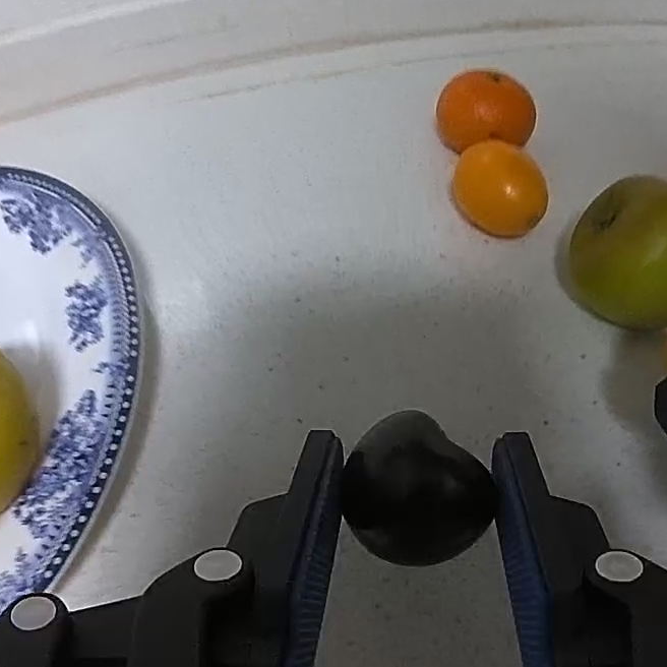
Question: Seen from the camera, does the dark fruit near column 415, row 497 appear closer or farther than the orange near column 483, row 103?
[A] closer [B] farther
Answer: A

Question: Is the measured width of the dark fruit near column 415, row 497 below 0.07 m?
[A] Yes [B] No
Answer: A

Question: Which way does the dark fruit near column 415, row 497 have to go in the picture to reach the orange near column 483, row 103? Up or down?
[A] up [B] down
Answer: A

